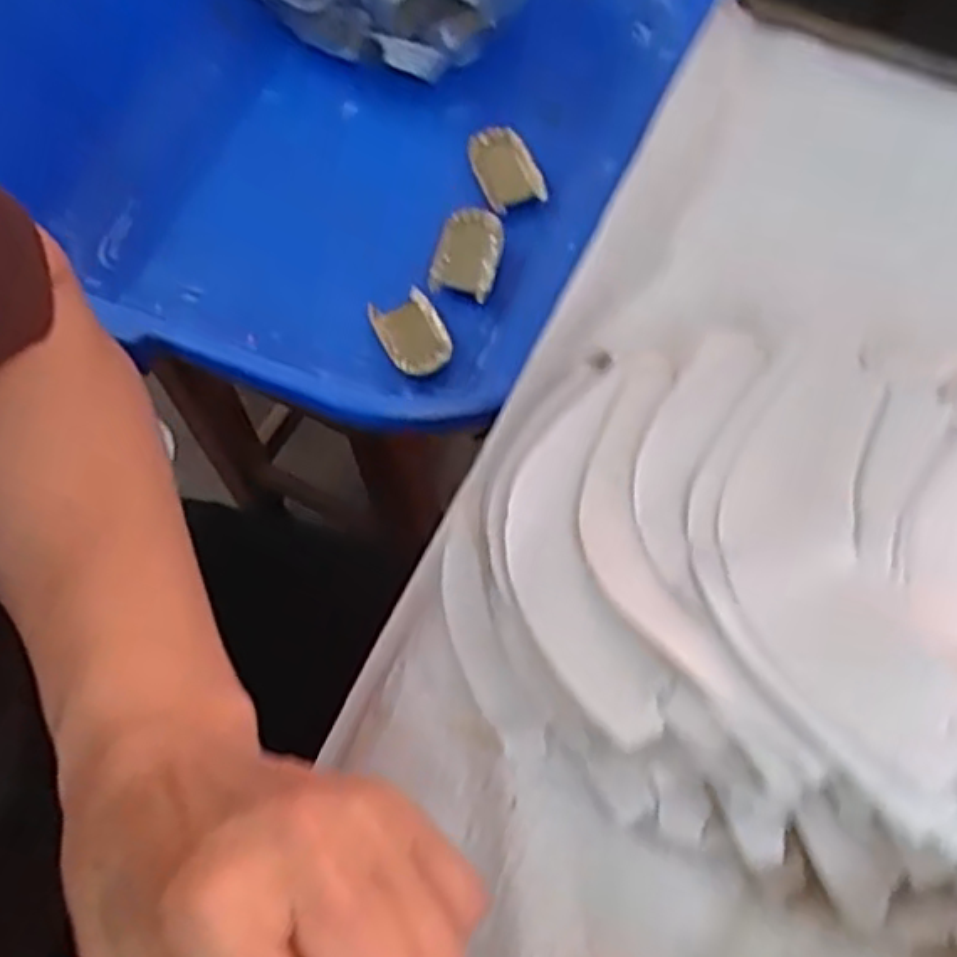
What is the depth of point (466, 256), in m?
0.640
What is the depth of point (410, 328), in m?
0.613
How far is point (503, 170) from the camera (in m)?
0.654
